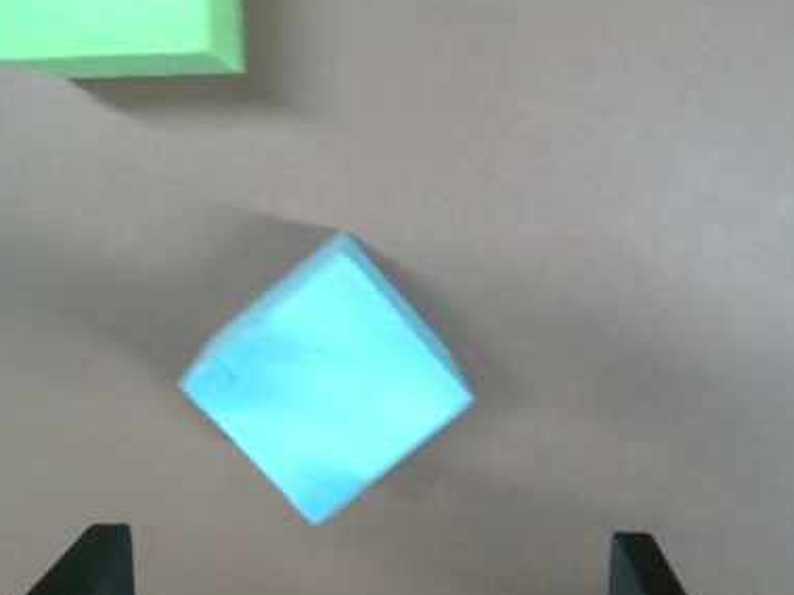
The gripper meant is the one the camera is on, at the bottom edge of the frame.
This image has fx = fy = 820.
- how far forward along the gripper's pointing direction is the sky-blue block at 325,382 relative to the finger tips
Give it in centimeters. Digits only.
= 7.4
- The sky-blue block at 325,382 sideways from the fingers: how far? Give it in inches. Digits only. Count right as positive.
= -0.7
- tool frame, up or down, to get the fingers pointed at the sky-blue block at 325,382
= up
